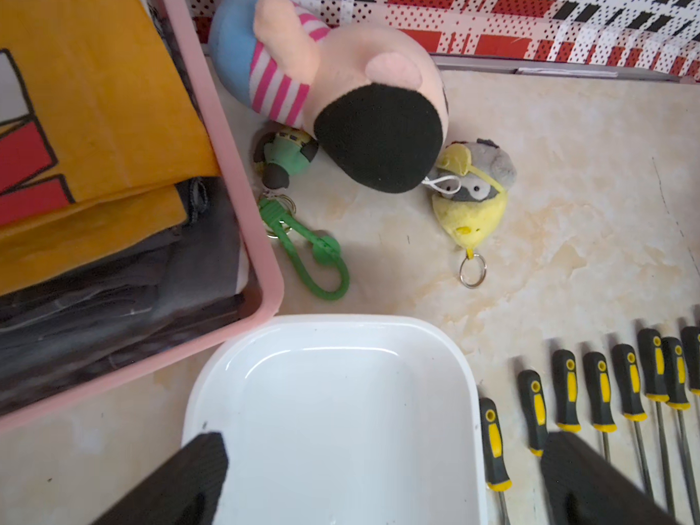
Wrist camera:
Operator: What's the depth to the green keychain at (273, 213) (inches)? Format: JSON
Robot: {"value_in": 10.3}
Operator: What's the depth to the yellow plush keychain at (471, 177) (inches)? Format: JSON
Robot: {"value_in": 10.6}
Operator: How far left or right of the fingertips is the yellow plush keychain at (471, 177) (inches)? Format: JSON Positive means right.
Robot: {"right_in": 2.8}
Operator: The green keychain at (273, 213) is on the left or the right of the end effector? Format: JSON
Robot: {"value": "left"}
